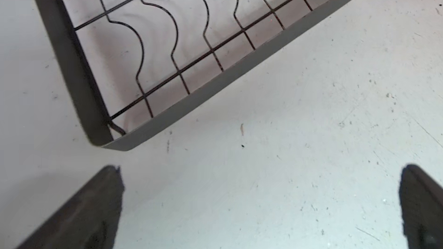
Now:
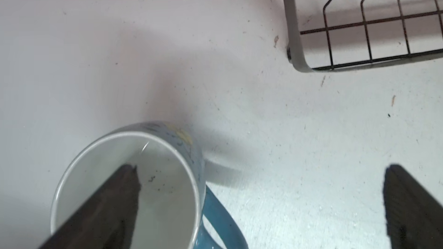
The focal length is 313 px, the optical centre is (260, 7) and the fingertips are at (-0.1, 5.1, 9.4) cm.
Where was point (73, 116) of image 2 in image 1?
out of view
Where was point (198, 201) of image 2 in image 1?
out of view
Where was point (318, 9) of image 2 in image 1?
[131, 82]
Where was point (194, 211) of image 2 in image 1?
out of view
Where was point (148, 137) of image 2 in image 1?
out of view
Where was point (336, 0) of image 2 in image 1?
[147, 65]
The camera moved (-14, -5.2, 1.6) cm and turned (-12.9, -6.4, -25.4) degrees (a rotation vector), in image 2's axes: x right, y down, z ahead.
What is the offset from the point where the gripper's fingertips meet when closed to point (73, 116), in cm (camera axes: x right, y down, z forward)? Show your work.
Same point in image 1: out of view, so can't triangulate
Estimated depth ~ 27.5 cm
Right of the camera ~ -16.5 cm
Down from the camera ~ 8.9 cm
Offset = (right, down, depth) - fingertips = (-16.5, 8.9, 27.5) - (-0.1, 5.1, 9.4) = (-16.4, 3.8, 18.1) cm
Between the fingers? no
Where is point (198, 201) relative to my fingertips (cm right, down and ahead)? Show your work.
Same point in image 1: out of view, so can't triangulate
Estimated depth ~ 17.6 cm
Right of the camera ~ -3.5 cm
Down from the camera ~ 10.2 cm
Offset = (right, down, depth) - fingertips = (-3.5, 10.2, 17.6) - (-0.1, 5.1, 9.4) = (-3.4, 5.1, 8.2) cm
Between the fingers? no
